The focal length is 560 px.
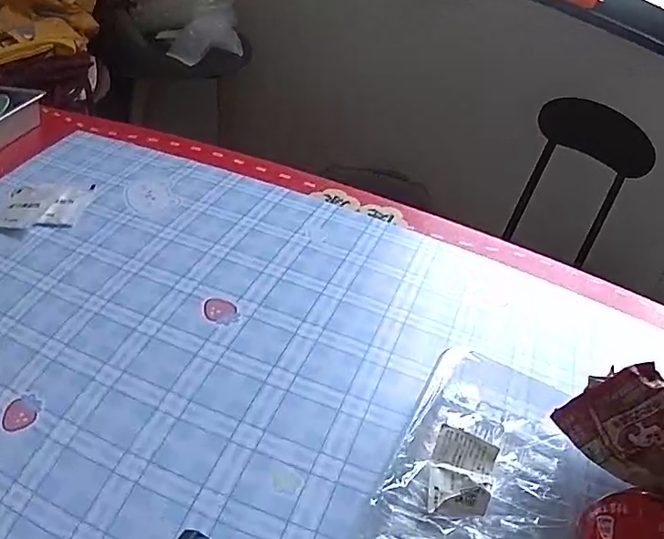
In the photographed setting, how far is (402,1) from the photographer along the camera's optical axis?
1094 mm

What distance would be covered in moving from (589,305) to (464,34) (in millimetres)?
826

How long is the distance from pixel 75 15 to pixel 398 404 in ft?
2.999

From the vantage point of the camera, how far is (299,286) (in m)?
0.433

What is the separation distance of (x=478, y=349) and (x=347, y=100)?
94.7 cm

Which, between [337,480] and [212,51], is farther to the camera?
[212,51]

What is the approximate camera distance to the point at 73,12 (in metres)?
0.864

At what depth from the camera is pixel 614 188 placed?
3.325 ft

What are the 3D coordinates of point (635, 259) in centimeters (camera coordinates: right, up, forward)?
(77.5, 5.0, 130.7)

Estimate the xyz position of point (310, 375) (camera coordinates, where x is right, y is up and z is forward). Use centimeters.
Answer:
(-1.4, -6.8, 36.2)

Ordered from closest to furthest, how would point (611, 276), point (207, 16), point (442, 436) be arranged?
point (442, 436), point (207, 16), point (611, 276)

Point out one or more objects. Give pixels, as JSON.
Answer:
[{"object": "clear plastic tray", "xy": [463, 496]}]

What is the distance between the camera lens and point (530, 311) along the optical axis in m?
0.457

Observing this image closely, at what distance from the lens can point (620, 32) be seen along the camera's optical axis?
1.001 meters

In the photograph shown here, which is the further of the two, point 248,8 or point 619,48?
point 248,8

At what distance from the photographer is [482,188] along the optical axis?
1293 mm

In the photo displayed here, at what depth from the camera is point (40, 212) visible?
458mm

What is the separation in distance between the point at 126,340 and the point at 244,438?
114 mm
